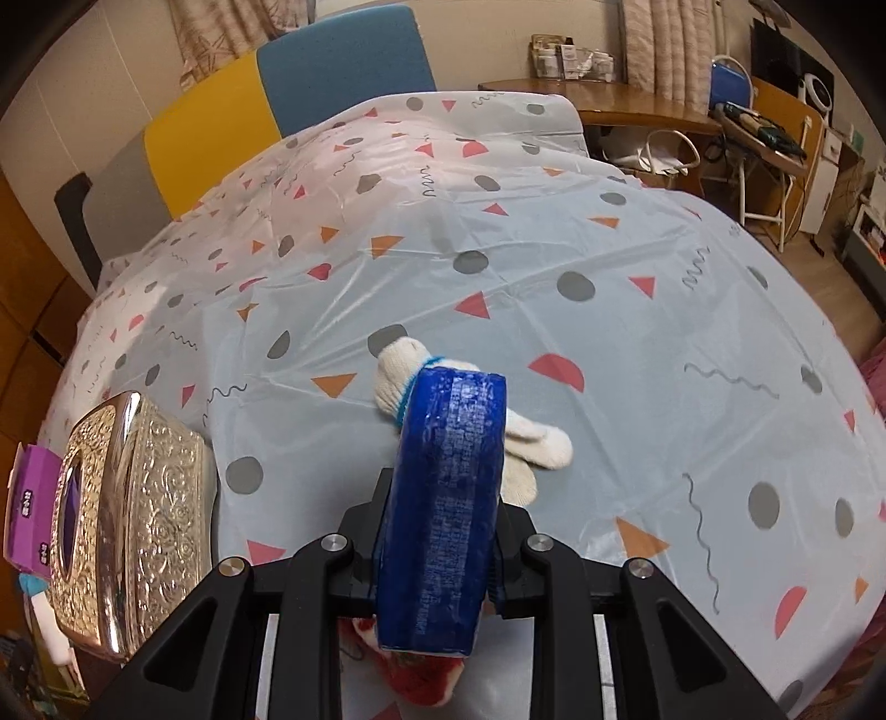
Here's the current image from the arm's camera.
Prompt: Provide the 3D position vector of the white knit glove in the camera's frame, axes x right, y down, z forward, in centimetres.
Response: [6.0, 3.2, 17.4]

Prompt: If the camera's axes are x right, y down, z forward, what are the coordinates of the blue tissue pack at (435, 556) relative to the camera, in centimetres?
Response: [0.0, 4.1, 7.4]

